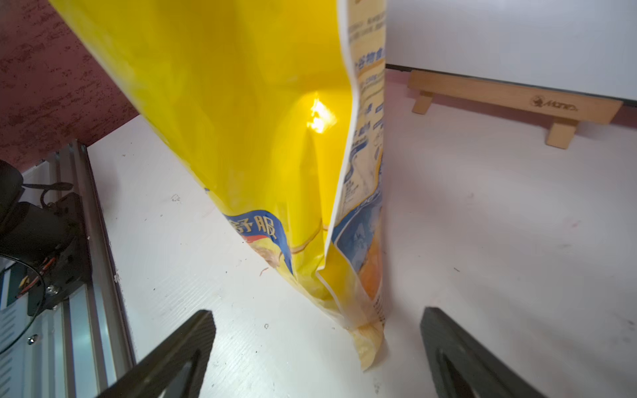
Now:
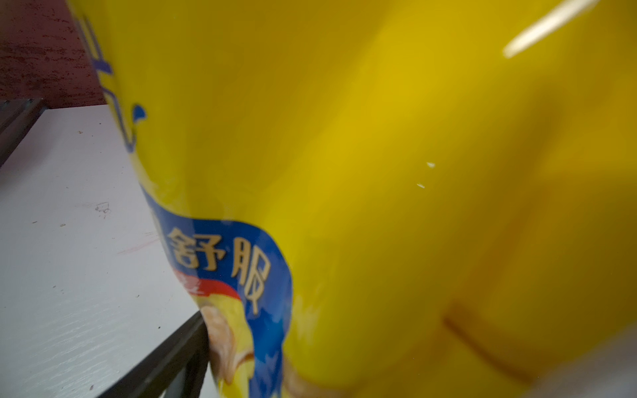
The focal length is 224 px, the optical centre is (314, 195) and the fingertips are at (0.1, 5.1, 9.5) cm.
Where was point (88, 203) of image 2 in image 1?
[166, 198]
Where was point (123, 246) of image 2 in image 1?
[201, 214]
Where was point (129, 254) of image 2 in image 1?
[207, 217]
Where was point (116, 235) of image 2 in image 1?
[194, 210]
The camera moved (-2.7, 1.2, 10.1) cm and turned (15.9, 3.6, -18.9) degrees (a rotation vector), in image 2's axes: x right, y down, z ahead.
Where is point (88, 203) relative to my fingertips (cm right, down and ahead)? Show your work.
Match in image 1: (166, 198)
Lens distortion: small
Without the rotation = (166, 198) rotated by (-15.9, -3.6, 18.9) degrees = (140, 208)
Shift in x = 140 - 88 = 52 px
Pixels from centre = 140 - 314 = -174 px
Depth = (focal length · move right - pixels from centre · move ahead) / shift = (224 · (-2.7) - (-174) · 10.1) / 52 = (-604.8 - (-1757.4)) / 52 = 1152.6 / 52 = 22.2 cm
Right of the camera ≈ -22.6 cm
Down from the camera ≈ 0.8 cm
From the fingertips = (right, down, depth) - fingertips = (-22.6, 0.8, 22.2) - (0.1, 5.1, 9.5) = (-22.7, -4.3, 12.7) cm
Between the fingers? no
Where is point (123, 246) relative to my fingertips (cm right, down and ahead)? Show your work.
Match in image 1: (201, 214)
Lens distortion: small
Without the rotation = (201, 214) rotated by (-15.9, -3.6, 18.9) degrees = (167, 236)
Shift in x = 167 - 123 = 44 px
Pixels from centre = 167 - 314 = -147 px
Depth = (focal length · move right - pixels from centre · move ahead) / shift = (224 · (-2.7) - (-147) · 10.1) / 44 = (-604.8 - (-1484.7)) / 44 = 879.9 / 44 = 20.0 cm
Right of the camera ≈ -17.2 cm
Down from the camera ≈ 4.3 cm
From the fingertips = (right, down, depth) - fingertips = (-17.2, 4.3, 20.0) - (0.1, 5.1, 9.5) = (-17.3, -0.8, 10.5) cm
Between the fingers? no
